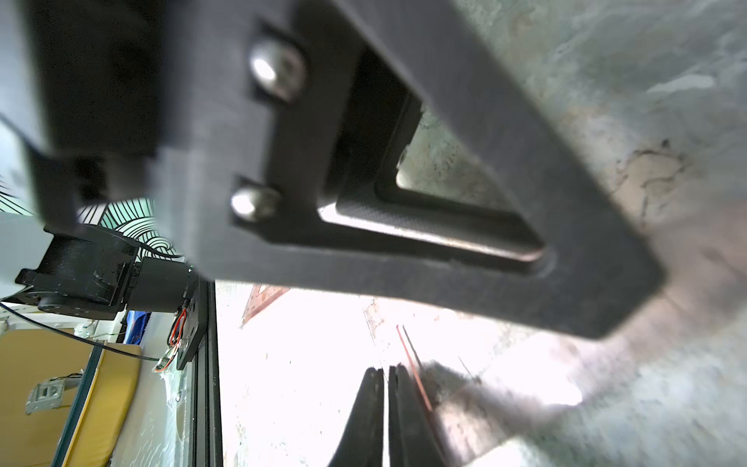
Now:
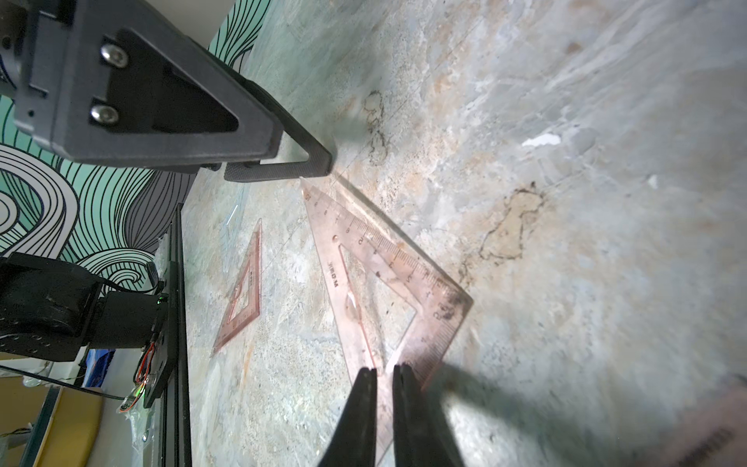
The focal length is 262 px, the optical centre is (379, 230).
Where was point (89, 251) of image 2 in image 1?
[127, 218]
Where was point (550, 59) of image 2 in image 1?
out of view
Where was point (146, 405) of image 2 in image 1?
[179, 367]
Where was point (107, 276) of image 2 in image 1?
[144, 241]
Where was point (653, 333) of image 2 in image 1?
out of view
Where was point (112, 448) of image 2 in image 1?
[150, 402]
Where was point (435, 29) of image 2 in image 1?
out of view
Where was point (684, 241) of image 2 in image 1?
out of view
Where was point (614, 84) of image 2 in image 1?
out of view
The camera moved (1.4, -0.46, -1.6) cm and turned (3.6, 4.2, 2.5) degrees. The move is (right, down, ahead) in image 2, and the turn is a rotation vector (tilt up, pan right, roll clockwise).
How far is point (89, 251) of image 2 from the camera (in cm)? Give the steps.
Same point in image 1: (127, 218)
Lens distortion: small
With the camera's turn undone = (127, 218) rotated by (-3.6, -4.2, -2.5) degrees = (87, 246)
Shift in y = 246 - 251 = -5 px, too small to triangulate
Depth by eye ≈ 55.0 cm
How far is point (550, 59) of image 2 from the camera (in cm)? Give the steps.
Same point in image 1: out of view, so can't triangulate
Depth by eye ≈ 9.2 cm
